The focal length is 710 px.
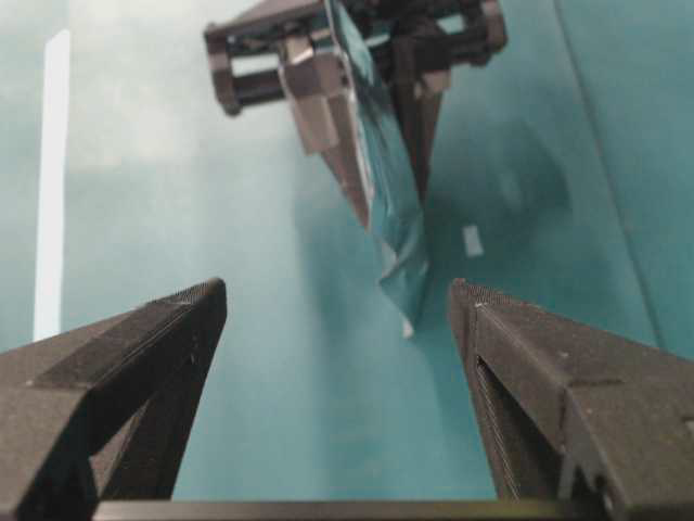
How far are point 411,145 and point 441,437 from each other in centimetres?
15.5

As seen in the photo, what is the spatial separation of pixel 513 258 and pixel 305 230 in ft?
0.410

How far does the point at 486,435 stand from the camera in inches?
5.08

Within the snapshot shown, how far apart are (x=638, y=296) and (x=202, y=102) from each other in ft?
0.979

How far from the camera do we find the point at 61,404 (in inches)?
3.42

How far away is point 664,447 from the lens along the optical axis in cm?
7.7

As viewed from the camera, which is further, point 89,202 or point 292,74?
point 89,202

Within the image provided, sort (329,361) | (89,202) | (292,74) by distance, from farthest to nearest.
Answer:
(89,202) → (329,361) → (292,74)

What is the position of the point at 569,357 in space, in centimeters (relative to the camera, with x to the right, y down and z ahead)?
(3.1, 1.2, 9.7)

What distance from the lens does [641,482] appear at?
0.076 metres

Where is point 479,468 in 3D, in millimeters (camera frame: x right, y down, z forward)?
(72, 103, 370)

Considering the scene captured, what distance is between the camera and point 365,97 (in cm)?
27.2

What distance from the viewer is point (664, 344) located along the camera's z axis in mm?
384

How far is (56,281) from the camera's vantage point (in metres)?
0.433

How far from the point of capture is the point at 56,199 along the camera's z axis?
454 millimetres

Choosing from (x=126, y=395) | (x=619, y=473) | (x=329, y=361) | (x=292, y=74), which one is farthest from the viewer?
(x=329, y=361)

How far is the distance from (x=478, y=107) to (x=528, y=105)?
3.1cm

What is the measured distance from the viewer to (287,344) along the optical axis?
1.328 feet

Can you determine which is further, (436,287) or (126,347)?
(436,287)

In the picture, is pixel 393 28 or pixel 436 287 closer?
pixel 393 28

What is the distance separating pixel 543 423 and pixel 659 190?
0.365m

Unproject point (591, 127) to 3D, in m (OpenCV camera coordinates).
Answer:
(0.154, -0.089, 0.437)

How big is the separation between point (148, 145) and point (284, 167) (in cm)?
9.4
